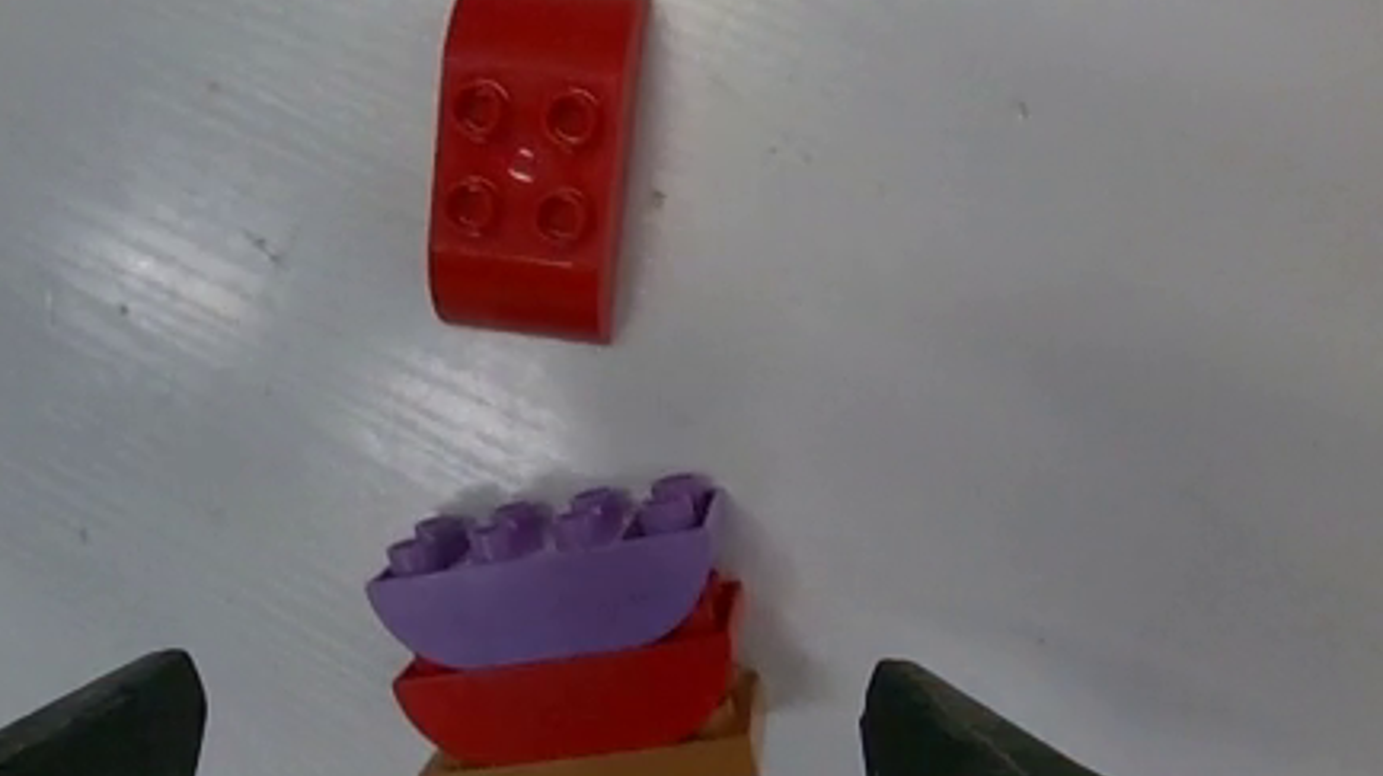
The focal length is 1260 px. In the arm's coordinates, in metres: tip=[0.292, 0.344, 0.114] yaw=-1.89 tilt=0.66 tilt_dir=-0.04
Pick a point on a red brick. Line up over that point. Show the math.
Red brick: at (541, 154)
Spot straight below the gripper: (631, 542)
Error right in the image ≈ -0.018 m
Error up in the image ≈ 0.064 m
Image right, in the arm's axes = (cos(yaw), sin(yaw)) = (cos(-1.89), sin(-1.89)) = (-0.314, -0.949)
Image up, in the arm's axes = (-sin(yaw), cos(yaw)) = (0.949, -0.314)
Move = error right × image right + error up × image up = -0.018 × (-0.314, -0.949) + 0.064 × (0.949, -0.314) = (0.066, -0.003) m
Goal = tip + move = (0.292, 0.344) + (0.066, -0.003) = (0.358, 0.341) m
Length of the move = √(0.066² + (-0.003)²) = 0.066 m
Lined up to begin with (within 0.02 m)? 0.066 ≥ 0.02, so no
